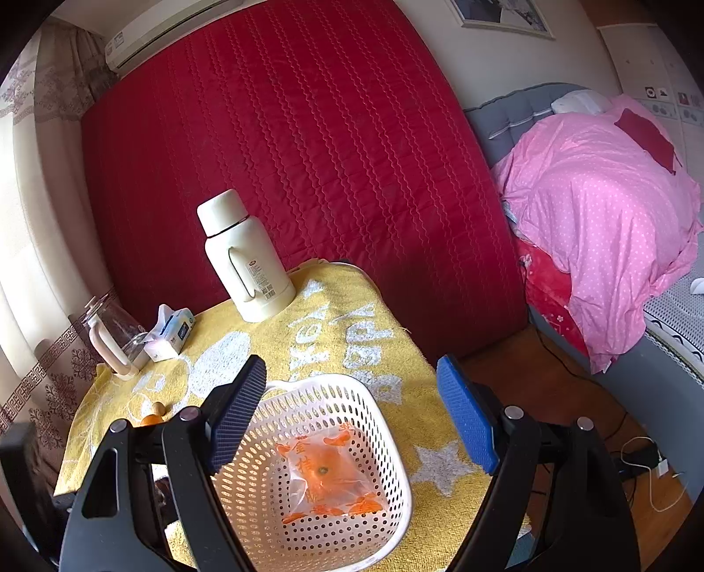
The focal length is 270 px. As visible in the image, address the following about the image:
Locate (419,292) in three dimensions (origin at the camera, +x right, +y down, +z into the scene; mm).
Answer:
(273, 15, 1019)

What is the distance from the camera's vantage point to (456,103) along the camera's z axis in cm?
87.5

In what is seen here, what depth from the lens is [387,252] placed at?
0.98 metres

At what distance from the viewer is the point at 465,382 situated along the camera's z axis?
0.09 metres

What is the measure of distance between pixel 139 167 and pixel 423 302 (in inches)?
53.38

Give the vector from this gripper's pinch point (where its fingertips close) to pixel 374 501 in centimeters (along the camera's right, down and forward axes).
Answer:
(1.8, 12.4, 2.7)

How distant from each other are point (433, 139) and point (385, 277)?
58.2cm

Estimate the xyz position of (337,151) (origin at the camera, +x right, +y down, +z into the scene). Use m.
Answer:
(-0.042, -0.504, 0.907)

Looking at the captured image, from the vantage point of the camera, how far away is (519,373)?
0.91 meters

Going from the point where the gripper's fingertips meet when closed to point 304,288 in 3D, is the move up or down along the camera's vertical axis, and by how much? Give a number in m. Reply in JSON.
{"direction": "up", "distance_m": 0.036}

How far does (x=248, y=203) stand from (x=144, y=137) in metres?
0.65

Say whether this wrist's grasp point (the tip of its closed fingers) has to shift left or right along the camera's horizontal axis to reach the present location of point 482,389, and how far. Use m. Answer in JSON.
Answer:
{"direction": "right", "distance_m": 0.050}

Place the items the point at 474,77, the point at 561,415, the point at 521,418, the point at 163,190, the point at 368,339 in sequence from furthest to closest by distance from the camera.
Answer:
the point at 474,77, the point at 163,190, the point at 561,415, the point at 368,339, the point at 521,418

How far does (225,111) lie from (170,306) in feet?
2.80

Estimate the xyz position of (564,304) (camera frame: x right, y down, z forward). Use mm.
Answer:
(793, 59, 759)

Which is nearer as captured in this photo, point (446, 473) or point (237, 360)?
point (446, 473)

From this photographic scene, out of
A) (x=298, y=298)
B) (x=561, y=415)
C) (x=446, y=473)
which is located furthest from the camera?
(x=561, y=415)

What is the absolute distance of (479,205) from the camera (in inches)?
37.65

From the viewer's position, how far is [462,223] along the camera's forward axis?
968 millimetres

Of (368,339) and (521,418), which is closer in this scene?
(521,418)

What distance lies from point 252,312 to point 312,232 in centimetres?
54.1

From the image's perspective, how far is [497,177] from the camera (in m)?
1.06

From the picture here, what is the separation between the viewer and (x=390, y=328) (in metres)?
0.37

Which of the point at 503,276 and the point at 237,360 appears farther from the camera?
the point at 503,276

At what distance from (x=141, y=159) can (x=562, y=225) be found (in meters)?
1.70

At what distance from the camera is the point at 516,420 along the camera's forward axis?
0.07 meters

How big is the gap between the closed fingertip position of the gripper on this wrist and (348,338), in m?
0.24
